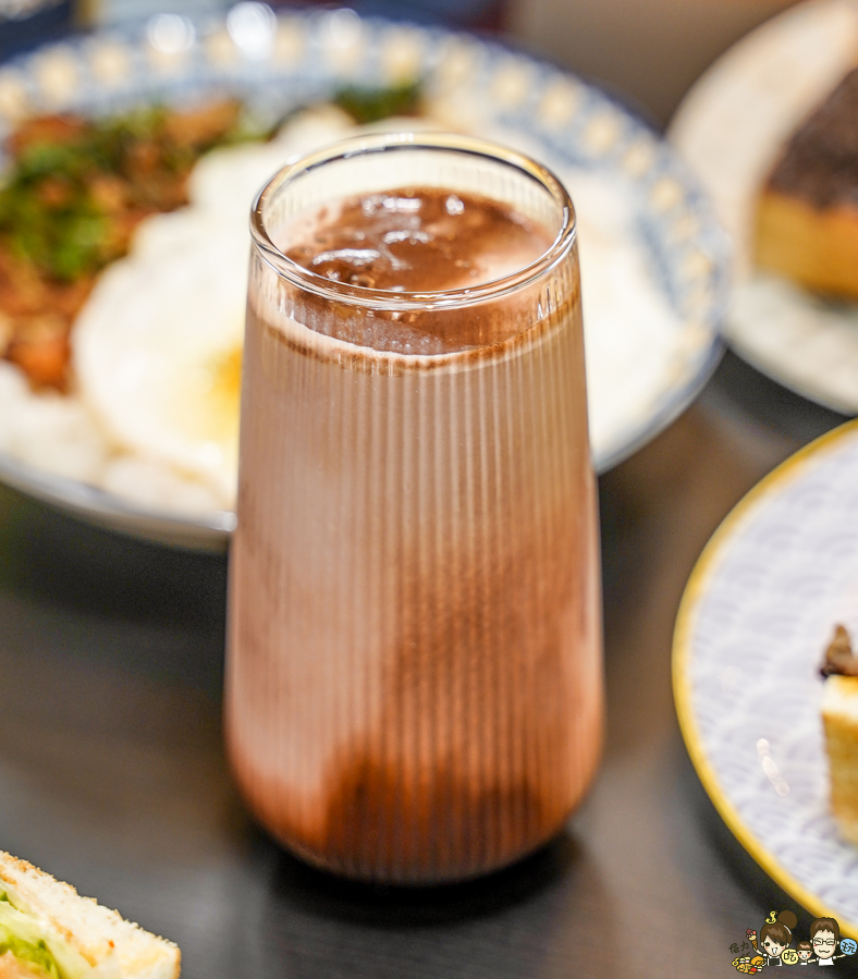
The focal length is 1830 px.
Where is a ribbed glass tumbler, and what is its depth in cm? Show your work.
Pixel: (416, 542)
Edge pixels: (416, 139), (416, 880)
Size in pixels = 880 - 139 = 741 px
Actual size ≈ 13.6 cm
Depth = focal length × actual size / size in pixels = 1830 × 13.6 / 741 = 33.6 cm
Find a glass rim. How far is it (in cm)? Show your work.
Pixel: (411, 297)
Edge pixels: (250, 225), (574, 222)
Size in pixels = √((574 - 250)² + (225 - 222)²) = 324 px
Actual size ≈ 5.7 cm
Depth = focal length × actual size / size in pixels = 1830 × 5.7 / 324 = 32.2 cm
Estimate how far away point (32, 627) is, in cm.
43.3
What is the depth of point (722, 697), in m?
0.39
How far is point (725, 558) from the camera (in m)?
0.42
